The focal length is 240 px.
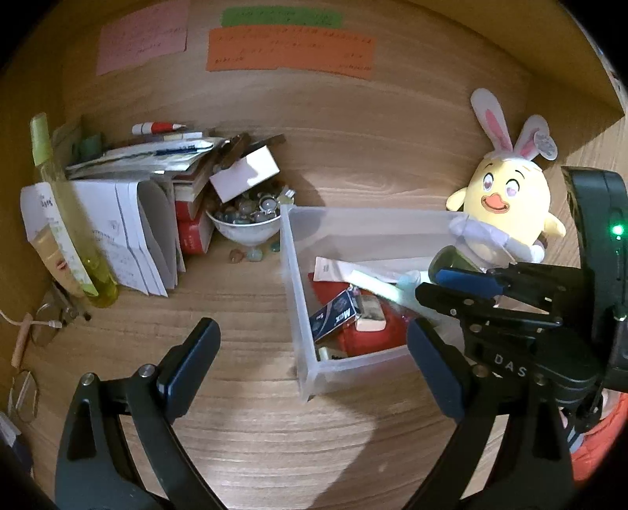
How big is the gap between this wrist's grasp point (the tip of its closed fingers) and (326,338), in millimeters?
75

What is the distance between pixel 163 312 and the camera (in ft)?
0.687

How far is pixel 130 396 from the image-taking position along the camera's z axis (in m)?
0.049

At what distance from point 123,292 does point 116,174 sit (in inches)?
5.57

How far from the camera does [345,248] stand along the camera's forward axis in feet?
0.912

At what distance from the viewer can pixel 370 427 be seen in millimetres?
150

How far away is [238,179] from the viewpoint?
24.3 cm

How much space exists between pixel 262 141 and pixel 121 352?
26.7 centimetres

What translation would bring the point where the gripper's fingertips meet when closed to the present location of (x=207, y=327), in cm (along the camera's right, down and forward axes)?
(-4.7, -0.2, -3.3)

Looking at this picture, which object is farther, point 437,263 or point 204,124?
point 204,124

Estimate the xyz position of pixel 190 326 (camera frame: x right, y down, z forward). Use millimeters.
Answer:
(-118, 70, 204)

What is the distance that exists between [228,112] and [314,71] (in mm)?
121

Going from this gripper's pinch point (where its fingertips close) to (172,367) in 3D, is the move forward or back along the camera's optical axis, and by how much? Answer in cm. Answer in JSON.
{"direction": "back", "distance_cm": 6.2}

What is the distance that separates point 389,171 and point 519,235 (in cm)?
21.9

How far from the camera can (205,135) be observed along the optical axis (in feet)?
0.772

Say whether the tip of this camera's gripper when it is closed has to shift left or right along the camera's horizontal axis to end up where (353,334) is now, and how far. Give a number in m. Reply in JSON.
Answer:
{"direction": "right", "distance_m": 0.032}

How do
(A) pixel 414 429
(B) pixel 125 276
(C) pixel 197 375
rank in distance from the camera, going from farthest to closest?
(B) pixel 125 276 → (A) pixel 414 429 → (C) pixel 197 375

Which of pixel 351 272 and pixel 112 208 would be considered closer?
pixel 112 208

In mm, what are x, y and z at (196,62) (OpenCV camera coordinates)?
(-144, -236, 201)

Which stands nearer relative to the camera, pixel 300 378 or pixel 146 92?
pixel 300 378

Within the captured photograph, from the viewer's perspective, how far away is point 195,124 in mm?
255

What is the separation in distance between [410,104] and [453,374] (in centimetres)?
33.8

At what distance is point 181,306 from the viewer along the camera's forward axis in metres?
0.219

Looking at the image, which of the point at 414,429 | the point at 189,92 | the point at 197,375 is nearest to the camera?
the point at 197,375

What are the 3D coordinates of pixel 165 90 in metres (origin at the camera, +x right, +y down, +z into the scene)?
(-0.191, -0.211, 0.214)

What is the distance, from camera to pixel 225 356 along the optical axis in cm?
18.8

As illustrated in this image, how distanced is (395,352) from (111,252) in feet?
0.880
